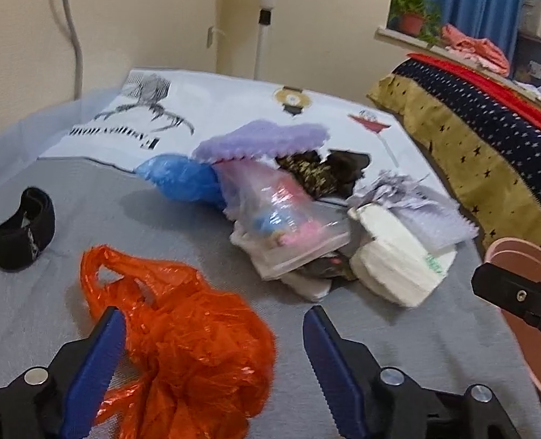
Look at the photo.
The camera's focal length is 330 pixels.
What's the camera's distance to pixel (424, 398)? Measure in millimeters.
Approximately 67 mm.
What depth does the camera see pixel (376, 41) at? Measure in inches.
55.3 in or so.
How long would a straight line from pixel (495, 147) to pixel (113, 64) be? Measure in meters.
My estimate is 0.705 m.
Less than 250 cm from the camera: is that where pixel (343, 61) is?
yes
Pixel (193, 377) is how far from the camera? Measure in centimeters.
Looks like 11.9 cm.
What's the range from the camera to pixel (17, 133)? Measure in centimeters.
I'd estimate 25.5 cm.
